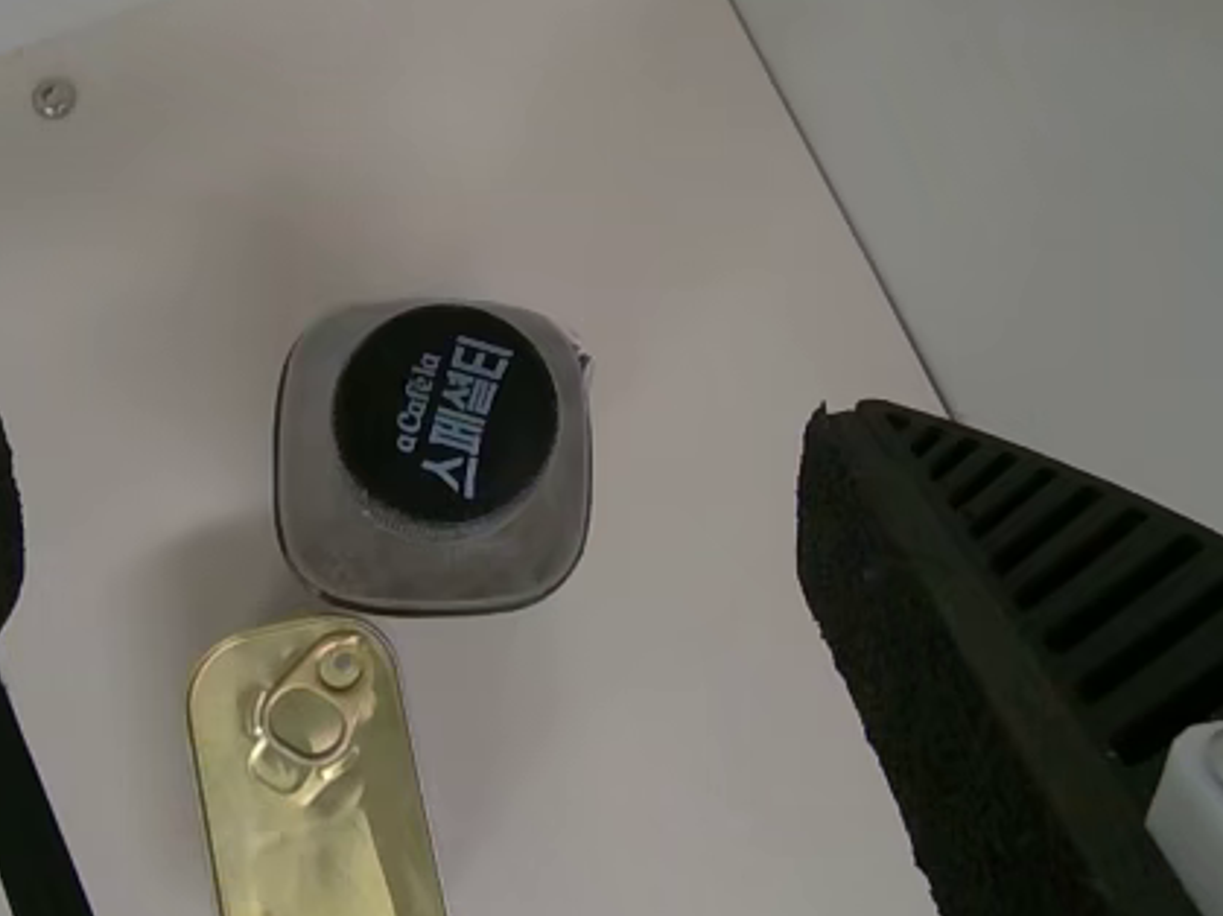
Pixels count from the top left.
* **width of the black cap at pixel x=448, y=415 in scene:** 3.7cm
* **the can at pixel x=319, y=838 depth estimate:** 28.8cm
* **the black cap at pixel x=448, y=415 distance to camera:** 19.3cm
